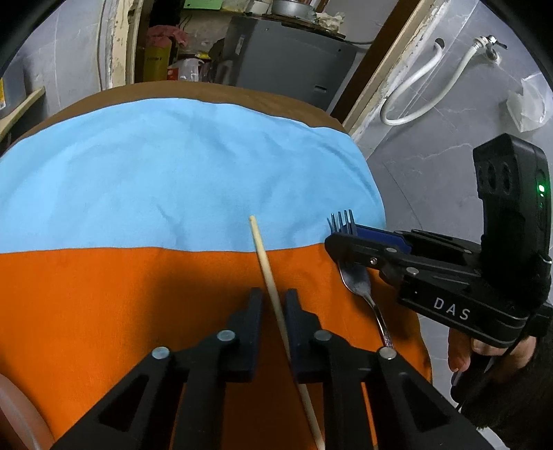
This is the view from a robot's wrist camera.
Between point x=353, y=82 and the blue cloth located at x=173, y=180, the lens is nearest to the blue cloth located at x=173, y=180.
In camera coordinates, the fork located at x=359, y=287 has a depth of 14.5 cm.
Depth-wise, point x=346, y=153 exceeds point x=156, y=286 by 11.3 cm.
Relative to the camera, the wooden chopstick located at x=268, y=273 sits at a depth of 12.6 cm.
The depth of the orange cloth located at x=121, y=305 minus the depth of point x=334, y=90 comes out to -72.6 cm.
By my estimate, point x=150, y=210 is 11.3 cm from the camera.
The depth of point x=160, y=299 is 9.6 cm.
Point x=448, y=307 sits 6.7 cm from the camera.
